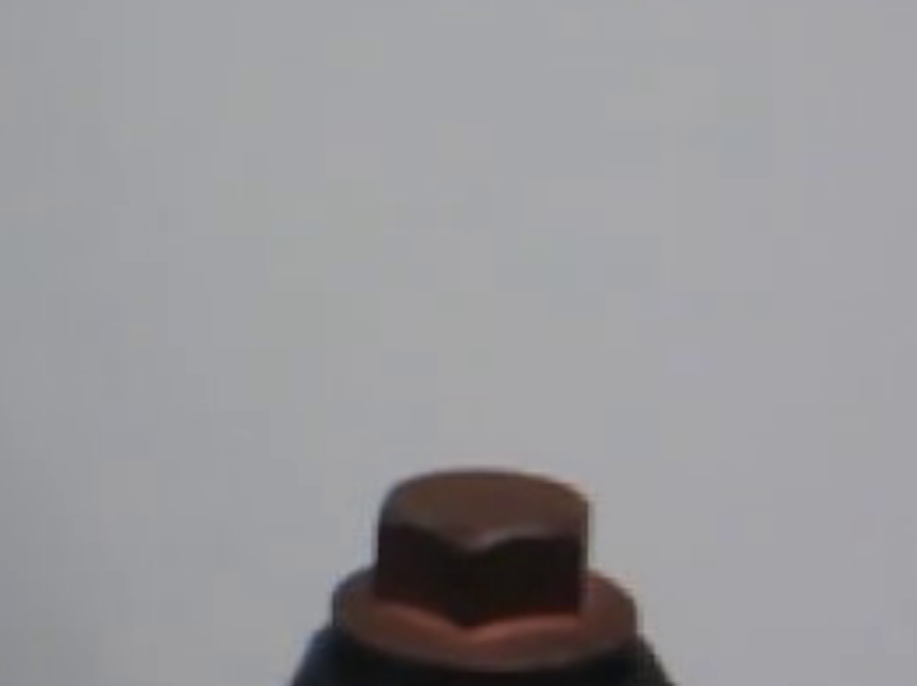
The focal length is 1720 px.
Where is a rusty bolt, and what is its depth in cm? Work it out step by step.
Pixel: (484, 572)
Edges: (376, 547), (586, 547)
Span in pixels = 586 - 376 = 210 px
Real span ≈ 1.4 cm
Distance = focal length · real span / span in pixels = 1720 · 1.4 / 210 = 11.5 cm
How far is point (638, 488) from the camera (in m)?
0.684
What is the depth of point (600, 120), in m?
0.665
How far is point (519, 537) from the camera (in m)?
0.110
